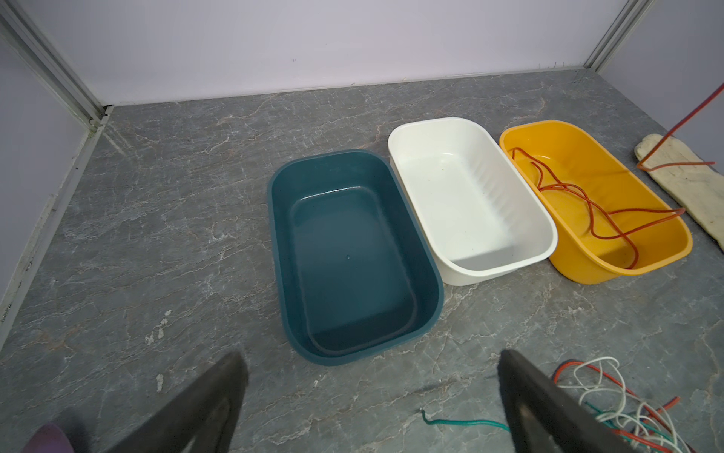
camera depth of the spot at pixel (634, 42) - 62 cm
closest between the spot at pixel (204, 19) and the spot at pixel (615, 273) - The spot at pixel (615, 273)
the spot at pixel (371, 319) depth from viewpoint - 30 cm
viewer distance to the spot at pixel (559, 238) - 32 cm
range to the spot at pixel (75, 150) - 44 cm
